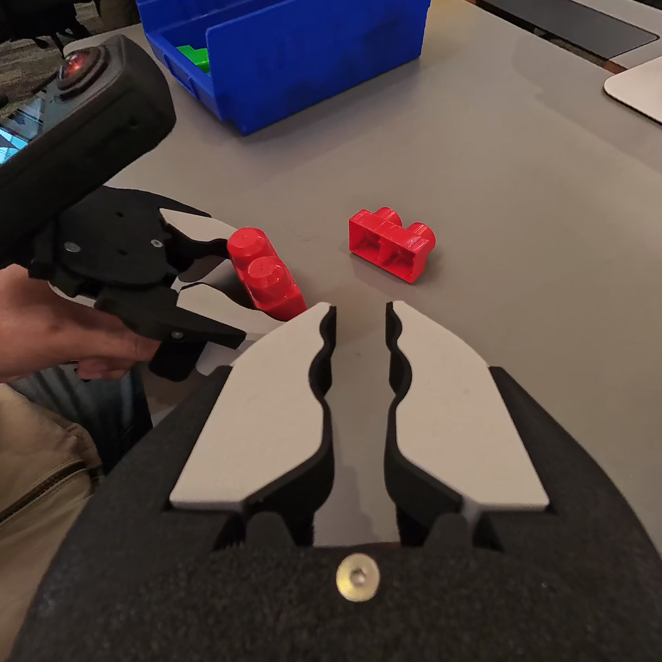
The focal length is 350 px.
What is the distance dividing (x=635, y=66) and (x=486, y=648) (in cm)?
60.7

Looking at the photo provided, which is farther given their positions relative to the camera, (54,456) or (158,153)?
(158,153)

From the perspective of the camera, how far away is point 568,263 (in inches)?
10.44

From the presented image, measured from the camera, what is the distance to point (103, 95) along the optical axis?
0.128 meters

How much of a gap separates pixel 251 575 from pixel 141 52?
174mm

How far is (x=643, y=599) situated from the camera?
0.046 meters

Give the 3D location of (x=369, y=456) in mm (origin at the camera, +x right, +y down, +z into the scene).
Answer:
(25, 78, 216)

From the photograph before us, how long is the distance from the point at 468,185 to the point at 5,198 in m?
0.324

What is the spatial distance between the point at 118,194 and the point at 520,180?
326 millimetres

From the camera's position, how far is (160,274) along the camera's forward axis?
19.5 centimetres

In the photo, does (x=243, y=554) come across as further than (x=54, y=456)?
No

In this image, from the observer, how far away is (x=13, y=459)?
13.19 inches

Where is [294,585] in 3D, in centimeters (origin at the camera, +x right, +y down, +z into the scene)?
(-0.5, 3.5, 4.9)

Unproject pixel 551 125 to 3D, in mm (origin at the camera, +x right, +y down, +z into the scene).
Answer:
(236, -216, 354)

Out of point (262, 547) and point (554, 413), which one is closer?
point (262, 547)

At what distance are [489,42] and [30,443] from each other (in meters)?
0.701

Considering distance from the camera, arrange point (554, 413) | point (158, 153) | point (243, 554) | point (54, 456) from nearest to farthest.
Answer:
point (243, 554) < point (554, 413) < point (54, 456) < point (158, 153)

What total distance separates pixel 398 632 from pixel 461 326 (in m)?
0.230

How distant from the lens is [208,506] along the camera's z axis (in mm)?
64

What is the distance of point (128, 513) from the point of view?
6.4cm

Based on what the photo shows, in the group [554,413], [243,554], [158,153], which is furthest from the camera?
[158,153]

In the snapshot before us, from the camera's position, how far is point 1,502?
1.003 feet

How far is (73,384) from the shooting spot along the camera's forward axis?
46.2 centimetres
